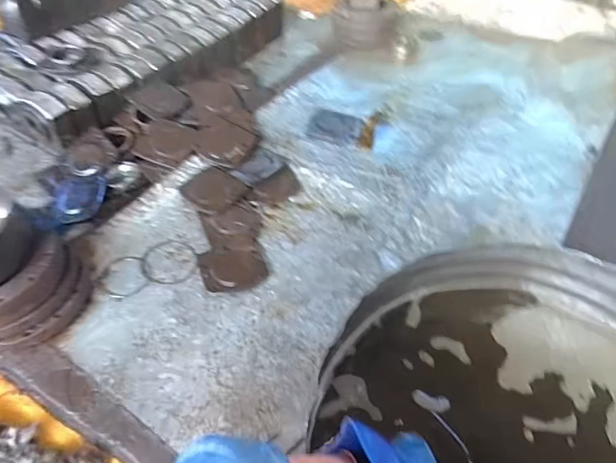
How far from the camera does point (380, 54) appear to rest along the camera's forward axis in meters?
1.759

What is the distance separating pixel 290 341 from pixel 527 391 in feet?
1.529

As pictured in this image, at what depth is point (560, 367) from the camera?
63.2 centimetres

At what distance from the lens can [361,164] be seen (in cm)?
129.9

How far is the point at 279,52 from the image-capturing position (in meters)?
1.755

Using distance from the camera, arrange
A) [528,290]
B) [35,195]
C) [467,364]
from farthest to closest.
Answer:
1. [35,195]
2. [528,290]
3. [467,364]

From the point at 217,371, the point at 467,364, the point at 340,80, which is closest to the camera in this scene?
the point at 467,364

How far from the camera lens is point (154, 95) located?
4.448 ft

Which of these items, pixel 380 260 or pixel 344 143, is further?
pixel 344 143

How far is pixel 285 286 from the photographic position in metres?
1.036

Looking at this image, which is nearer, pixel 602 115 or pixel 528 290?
pixel 528 290

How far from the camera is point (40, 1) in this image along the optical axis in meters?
1.420

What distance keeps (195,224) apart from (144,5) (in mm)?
1015

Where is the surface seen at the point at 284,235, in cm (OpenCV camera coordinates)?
(-6.0, 1.1, 113.5)

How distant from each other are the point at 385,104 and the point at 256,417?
1.075m

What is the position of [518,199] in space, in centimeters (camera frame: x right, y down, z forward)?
(54.4, -8.1, 116.9)

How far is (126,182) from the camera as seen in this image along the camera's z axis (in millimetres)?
1223

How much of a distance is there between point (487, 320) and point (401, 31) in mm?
1469

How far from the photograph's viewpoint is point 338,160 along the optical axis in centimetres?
130.6

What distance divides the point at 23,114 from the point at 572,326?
4.548 feet

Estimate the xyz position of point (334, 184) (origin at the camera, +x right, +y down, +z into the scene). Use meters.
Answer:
(0.072, -0.129, 1.243)

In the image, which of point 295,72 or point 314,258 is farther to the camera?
point 295,72

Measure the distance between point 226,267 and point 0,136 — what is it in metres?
0.846
